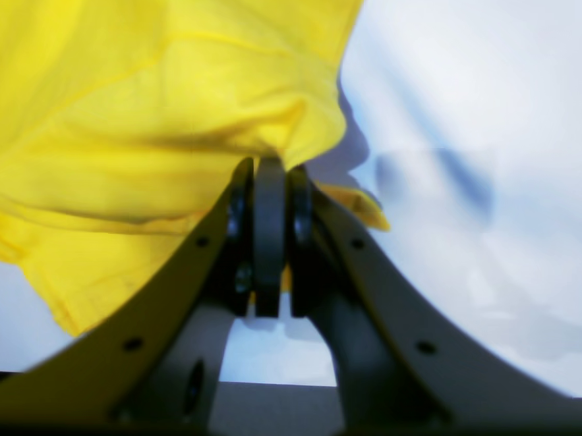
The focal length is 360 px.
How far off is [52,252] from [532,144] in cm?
21.4

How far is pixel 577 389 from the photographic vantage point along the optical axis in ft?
0.53

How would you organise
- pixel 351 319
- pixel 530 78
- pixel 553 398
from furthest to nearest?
pixel 530 78, pixel 351 319, pixel 553 398

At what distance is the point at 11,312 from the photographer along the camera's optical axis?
0.720 feet

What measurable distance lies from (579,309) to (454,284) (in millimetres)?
49

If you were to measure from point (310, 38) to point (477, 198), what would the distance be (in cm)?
8.6

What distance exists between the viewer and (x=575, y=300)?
0.487ft

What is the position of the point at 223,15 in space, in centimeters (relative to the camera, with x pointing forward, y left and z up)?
(12.3, 2.4, 7.0)

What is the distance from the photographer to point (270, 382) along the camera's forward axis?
196 mm

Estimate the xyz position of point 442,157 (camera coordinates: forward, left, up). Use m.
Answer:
(0.139, -0.057, 0.023)

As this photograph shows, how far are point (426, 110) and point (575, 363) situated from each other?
12.7cm

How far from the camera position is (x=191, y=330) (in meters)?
0.07

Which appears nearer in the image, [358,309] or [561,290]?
[358,309]

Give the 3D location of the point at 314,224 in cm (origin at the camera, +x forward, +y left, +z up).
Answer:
(9.5, -0.6, -0.2)

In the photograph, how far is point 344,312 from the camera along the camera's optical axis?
7.7 cm

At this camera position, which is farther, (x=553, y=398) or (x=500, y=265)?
(x=500, y=265)

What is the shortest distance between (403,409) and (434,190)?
0.338 feet

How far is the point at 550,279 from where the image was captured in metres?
0.15

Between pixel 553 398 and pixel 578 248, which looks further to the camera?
pixel 578 248

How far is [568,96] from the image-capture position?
0.12m

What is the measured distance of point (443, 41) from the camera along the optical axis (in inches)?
4.94

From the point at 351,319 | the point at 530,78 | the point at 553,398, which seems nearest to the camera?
the point at 553,398
